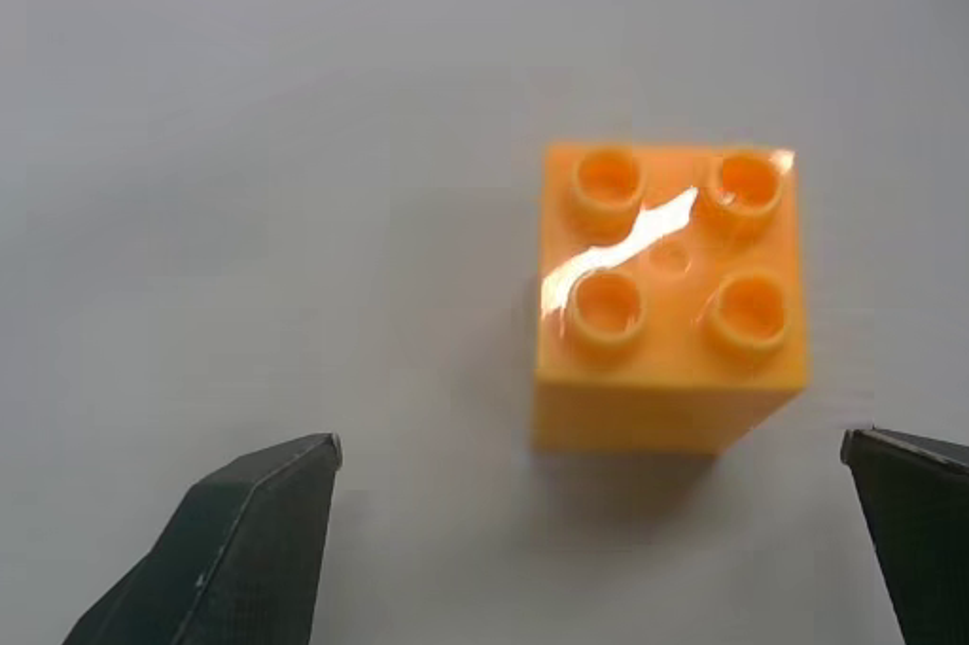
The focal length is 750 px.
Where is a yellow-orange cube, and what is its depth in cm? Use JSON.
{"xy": [672, 305], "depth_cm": 9.0}
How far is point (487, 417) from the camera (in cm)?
11.6
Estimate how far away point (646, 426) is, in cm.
10.1
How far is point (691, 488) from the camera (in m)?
0.110
